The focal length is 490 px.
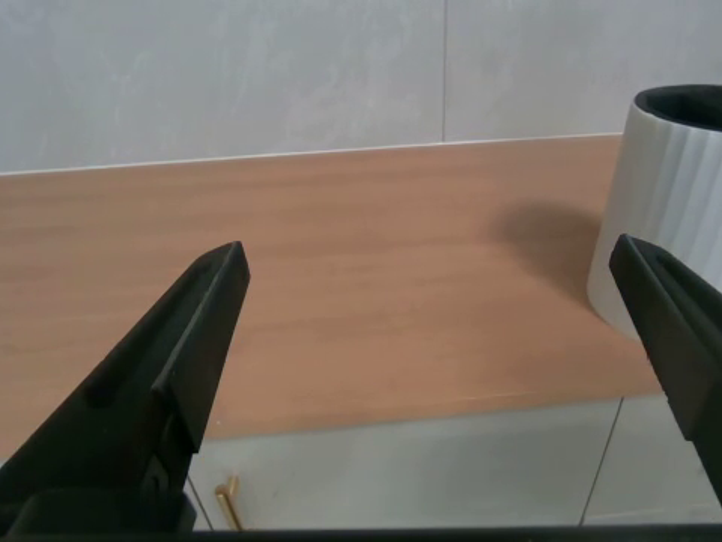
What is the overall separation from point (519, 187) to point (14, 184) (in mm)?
774

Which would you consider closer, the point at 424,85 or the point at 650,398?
the point at 650,398

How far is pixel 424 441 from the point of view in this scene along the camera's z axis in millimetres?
403

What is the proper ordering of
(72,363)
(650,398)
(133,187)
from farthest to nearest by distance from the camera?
1. (133,187)
2. (72,363)
3. (650,398)

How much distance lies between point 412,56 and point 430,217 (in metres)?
0.31

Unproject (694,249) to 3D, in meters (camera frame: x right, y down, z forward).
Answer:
(0.244, -0.016, 0.340)

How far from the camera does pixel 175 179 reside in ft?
2.54

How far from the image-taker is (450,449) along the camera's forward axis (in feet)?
1.36

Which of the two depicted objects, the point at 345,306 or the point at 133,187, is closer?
the point at 345,306

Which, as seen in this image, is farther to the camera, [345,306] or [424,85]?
[424,85]

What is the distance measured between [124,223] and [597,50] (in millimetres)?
770

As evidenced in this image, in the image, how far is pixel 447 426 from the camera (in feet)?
1.28

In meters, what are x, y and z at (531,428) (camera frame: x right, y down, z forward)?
(0.146, 0.134, 0.406)

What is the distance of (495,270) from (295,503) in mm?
307

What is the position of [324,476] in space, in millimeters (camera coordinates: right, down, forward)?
(-31, 180, 428)

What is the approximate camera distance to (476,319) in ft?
1.50

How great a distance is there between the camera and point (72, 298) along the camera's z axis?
1.757 ft

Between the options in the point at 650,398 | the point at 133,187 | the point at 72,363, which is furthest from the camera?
the point at 133,187

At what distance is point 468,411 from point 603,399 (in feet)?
0.36

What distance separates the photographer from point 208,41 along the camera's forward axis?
0.75m

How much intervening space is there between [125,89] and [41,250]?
0.30m

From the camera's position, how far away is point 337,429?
380mm

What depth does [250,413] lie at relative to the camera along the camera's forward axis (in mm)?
391
